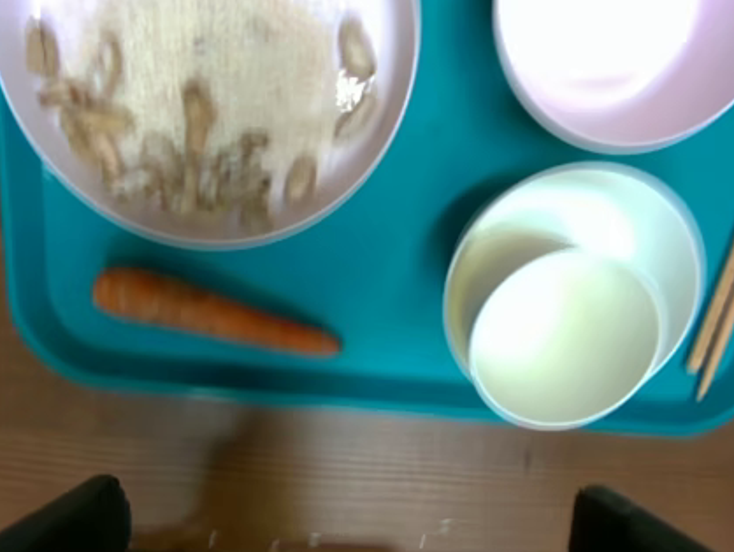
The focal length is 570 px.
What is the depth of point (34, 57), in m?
0.253
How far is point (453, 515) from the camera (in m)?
0.358
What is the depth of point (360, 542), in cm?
36.2
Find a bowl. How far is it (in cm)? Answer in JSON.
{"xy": [633, 62], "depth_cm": 26.6}
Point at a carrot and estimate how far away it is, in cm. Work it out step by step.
Location: (144, 296)
Opposite edges: (96, 285), (340, 343)
Apparent size = √((340 − 96)² + (343 − 285)²) = 251 px
True size ≈ 12.5 cm
Depth = focal length × true size / apparent size = 570 × 12.5 / 251 = 28.4 cm
